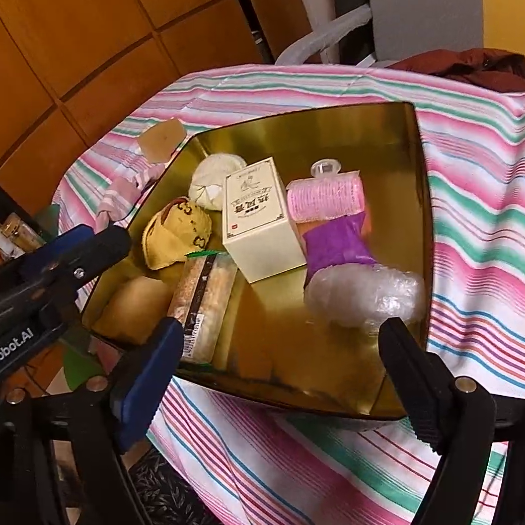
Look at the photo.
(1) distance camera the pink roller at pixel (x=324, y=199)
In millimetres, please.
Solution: 256 mm
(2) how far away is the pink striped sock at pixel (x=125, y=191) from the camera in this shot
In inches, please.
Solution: 15.8 in
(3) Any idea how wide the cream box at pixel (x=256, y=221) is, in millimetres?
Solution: 51 mm
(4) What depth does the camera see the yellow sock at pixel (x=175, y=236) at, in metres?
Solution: 0.281 m
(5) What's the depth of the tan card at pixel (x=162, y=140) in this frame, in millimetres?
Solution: 471 mm
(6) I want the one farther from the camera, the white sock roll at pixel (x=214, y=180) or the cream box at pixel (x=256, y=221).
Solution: the white sock roll
